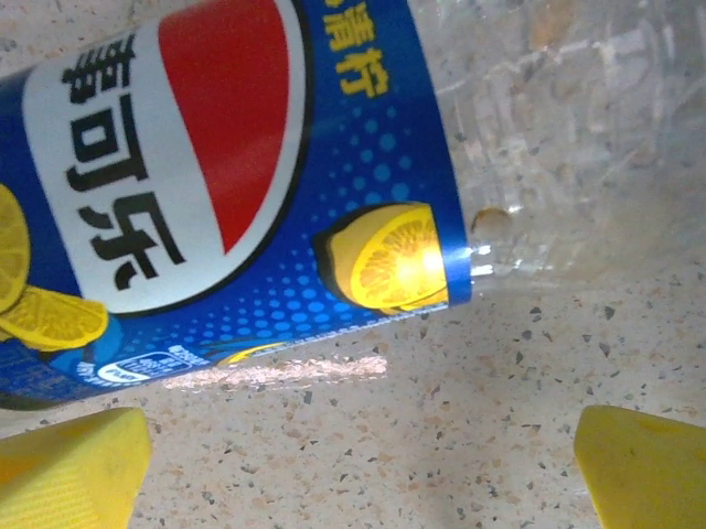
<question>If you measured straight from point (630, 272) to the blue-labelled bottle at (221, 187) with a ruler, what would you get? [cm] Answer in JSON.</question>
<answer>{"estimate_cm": 10.1}</answer>
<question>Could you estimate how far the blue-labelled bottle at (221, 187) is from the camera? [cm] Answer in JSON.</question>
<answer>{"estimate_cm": 4.9}</answer>
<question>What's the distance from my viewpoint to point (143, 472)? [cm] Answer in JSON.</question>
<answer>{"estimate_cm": 9.3}</answer>
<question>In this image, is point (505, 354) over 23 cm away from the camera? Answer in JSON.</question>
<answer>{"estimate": false}</answer>
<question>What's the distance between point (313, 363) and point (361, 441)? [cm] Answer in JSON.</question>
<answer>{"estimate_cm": 2.8}</answer>
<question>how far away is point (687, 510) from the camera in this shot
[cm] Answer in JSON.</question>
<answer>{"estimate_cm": 6.4}</answer>
